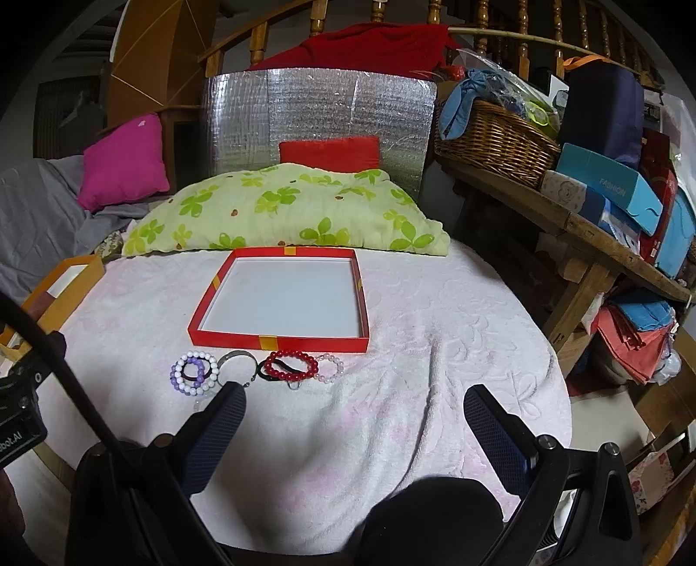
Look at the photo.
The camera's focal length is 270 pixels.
pixel (293, 507) depth estimate - 8 inches
nearer item, pixel (344, 445) vs pixel (320, 243) - pixel (344, 445)
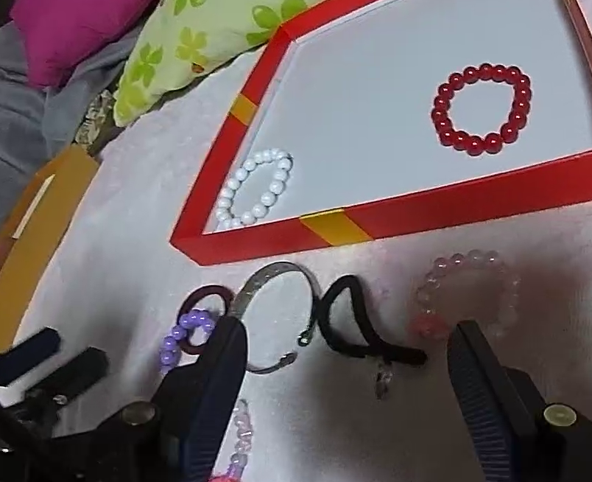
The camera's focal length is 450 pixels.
pixel (234, 231) depth estimate - 10 inches
nearer item, pixel (316, 133) vs pixel (1, 121) - pixel (316, 133)
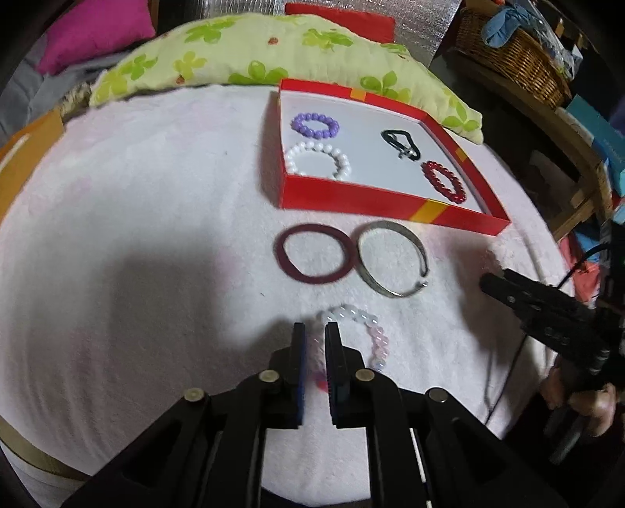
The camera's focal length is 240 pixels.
pixel (121, 235) depth estimate - 5 inches
nearer item, pixel (143, 195) vs pixel (455, 253) - pixel (143, 195)
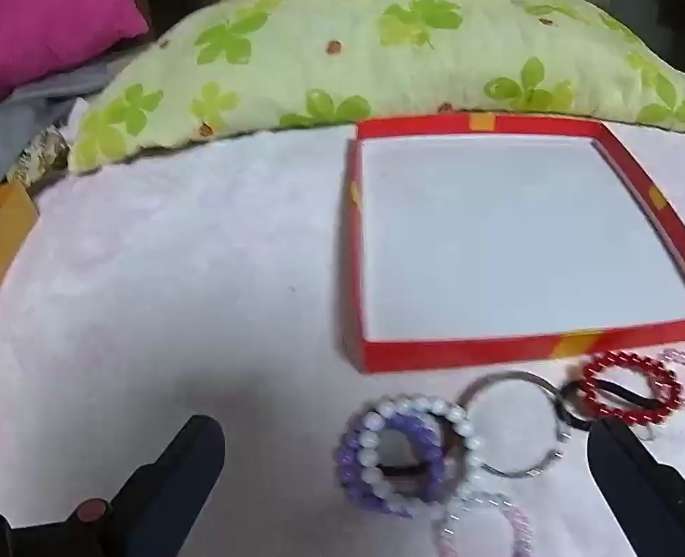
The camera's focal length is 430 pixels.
pixel (651, 371) depth estimate - 9 inches
nearer item, pixel (521, 136) vs pixel (210, 351) - pixel (210, 351)
